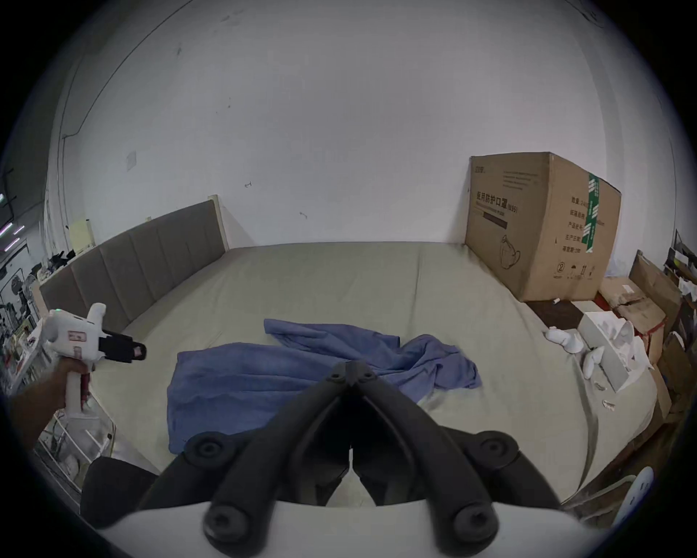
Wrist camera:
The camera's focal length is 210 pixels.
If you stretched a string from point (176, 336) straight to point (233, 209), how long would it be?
36.4 inches
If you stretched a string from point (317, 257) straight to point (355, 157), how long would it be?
21.8 inches
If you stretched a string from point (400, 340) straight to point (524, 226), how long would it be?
22.7 inches
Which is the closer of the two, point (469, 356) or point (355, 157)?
point (469, 356)
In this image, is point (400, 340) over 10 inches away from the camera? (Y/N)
Y
